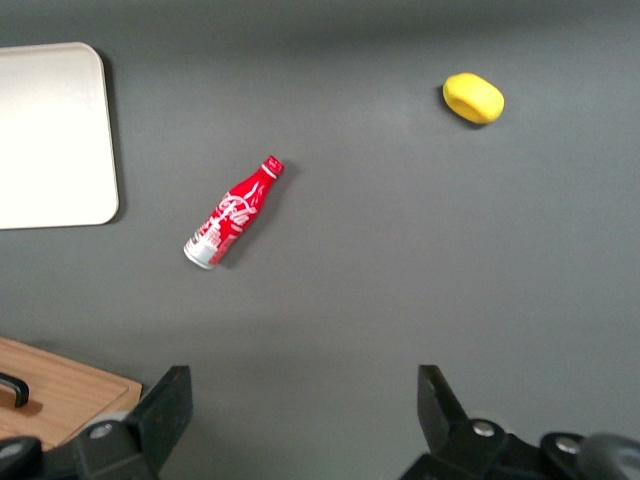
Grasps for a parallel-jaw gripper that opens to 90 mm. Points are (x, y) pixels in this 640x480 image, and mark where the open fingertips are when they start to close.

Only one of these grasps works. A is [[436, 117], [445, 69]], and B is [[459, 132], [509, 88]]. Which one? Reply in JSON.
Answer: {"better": "B", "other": "slips"}

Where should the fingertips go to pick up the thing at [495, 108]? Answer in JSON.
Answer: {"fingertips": [[456, 118], [485, 78]]}

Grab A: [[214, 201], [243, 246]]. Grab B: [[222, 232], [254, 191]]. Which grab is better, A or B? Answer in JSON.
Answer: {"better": "A", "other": "too_narrow"}

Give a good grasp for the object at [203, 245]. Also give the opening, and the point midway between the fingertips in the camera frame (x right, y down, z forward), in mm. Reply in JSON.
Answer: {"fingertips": [[219, 195], [256, 228]], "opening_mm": 72, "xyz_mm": [-126, -42, 562]}

